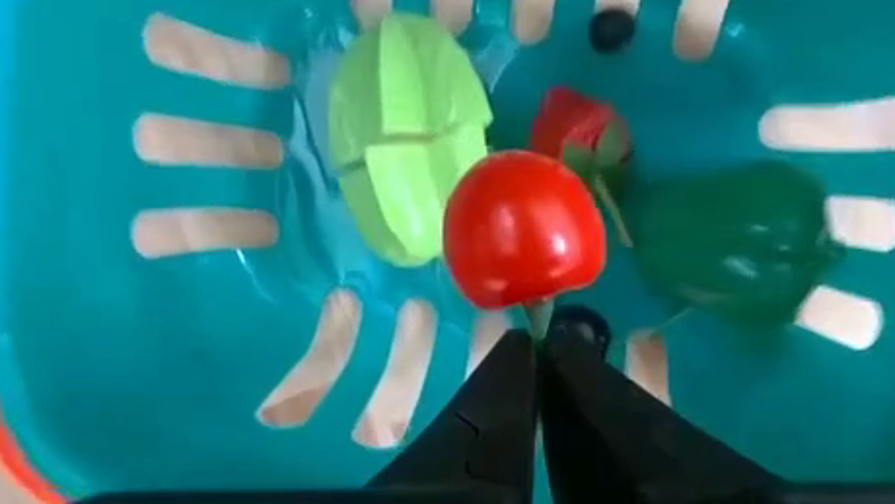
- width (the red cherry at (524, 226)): 2.6 cm
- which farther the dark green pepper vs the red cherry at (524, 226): the dark green pepper
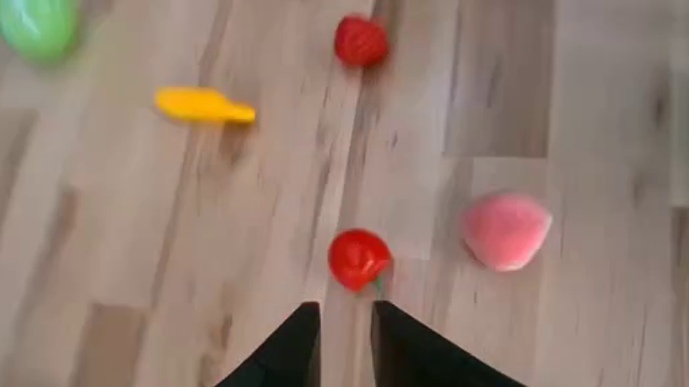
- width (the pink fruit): 2.8 cm
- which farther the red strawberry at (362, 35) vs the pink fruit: the red strawberry
